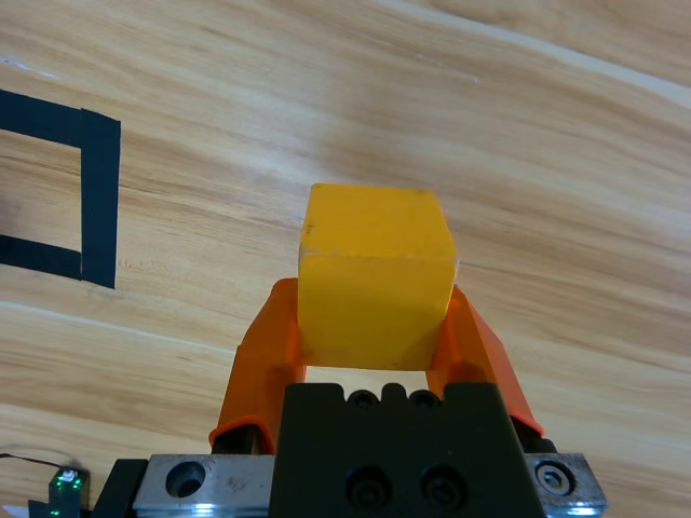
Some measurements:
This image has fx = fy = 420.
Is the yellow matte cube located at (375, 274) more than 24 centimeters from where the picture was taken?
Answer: Nope.
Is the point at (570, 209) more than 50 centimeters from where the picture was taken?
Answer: Nope.
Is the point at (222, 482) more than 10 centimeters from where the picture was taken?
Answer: Nope.
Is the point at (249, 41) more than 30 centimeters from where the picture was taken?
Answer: Nope.
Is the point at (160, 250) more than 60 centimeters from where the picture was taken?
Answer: Nope.
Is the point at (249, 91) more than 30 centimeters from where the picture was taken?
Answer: Nope.
